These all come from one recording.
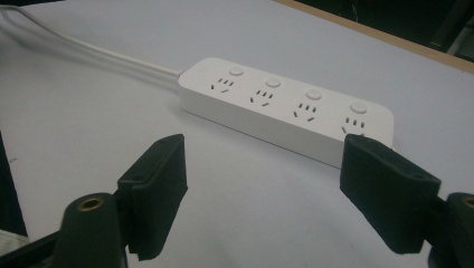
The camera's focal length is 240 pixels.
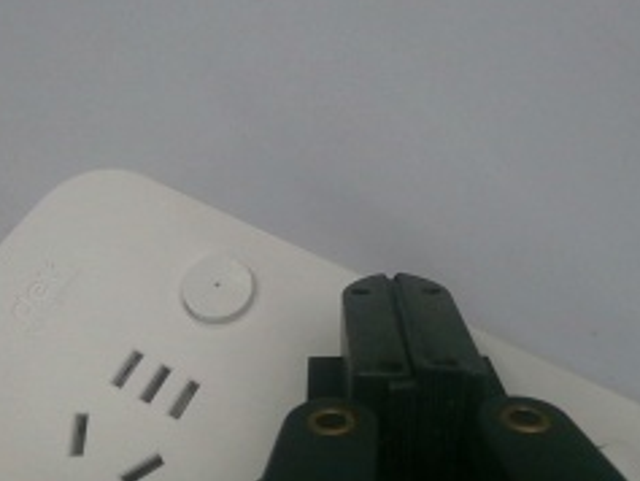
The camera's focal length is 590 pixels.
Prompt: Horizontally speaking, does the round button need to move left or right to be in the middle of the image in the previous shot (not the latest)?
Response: Left.

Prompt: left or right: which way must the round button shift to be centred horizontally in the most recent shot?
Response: Right.

